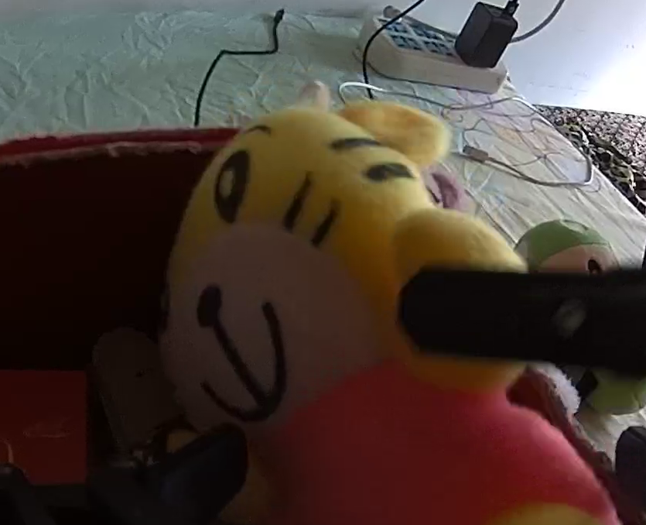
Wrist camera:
viewer distance to the surface at 517,149: 0.540 m
depth to the surface at 264,335: 0.135 m
further back: the surface at 141,359 or the surface at 21,10: the surface at 21,10
measured depth of the surface at 453,161: 0.485 m
sensor-to-surface at 42,111 distance: 0.382 m
the surface at 158,368 camera distance: 0.221 m
3D dist the surface at 42,111 to the surface at 264,335: 0.342 m
